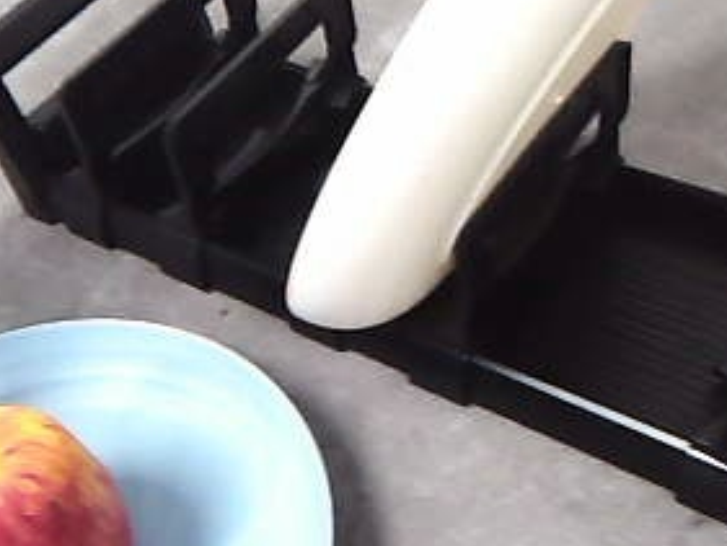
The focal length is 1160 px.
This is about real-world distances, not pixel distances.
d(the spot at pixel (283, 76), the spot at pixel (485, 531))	22.2 cm
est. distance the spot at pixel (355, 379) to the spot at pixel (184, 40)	15.5 cm
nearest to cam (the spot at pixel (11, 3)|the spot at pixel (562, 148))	the spot at pixel (562, 148)
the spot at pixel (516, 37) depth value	27.0 cm
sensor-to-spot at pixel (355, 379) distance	41.4 cm
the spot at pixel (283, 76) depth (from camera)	49.5 cm
